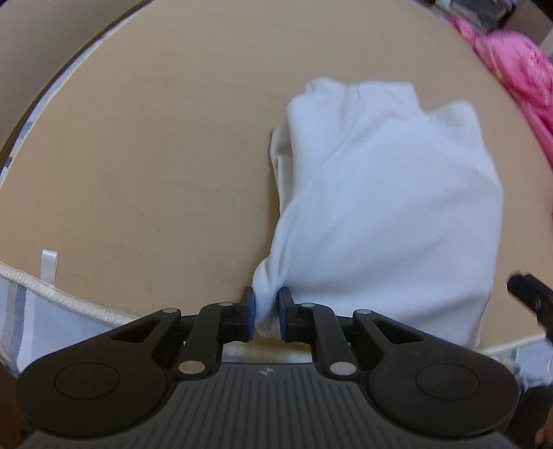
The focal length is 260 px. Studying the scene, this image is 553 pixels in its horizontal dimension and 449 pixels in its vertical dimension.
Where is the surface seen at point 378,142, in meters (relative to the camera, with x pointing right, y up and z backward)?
(0.086, 0.070, -0.181)

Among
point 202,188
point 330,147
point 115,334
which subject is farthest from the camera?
point 202,188

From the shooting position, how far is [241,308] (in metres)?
0.108

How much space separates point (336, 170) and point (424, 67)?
0.473m

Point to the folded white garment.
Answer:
(386,207)

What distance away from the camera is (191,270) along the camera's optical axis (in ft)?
0.611

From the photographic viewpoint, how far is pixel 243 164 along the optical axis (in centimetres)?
22.4

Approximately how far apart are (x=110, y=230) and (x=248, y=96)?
7.82 inches

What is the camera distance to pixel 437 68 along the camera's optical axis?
41.2 cm

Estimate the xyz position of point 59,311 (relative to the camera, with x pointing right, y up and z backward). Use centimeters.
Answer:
(-17.6, -6.7, -15.3)

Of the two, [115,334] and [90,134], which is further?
[90,134]

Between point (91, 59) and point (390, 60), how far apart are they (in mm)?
518

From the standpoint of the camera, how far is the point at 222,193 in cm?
21.1

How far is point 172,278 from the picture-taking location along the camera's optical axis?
0.182 meters

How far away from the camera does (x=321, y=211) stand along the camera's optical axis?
15.6 centimetres

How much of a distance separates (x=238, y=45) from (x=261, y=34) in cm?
5.9

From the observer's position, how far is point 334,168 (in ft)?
0.547

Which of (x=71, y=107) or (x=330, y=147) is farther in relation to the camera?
(x=71, y=107)
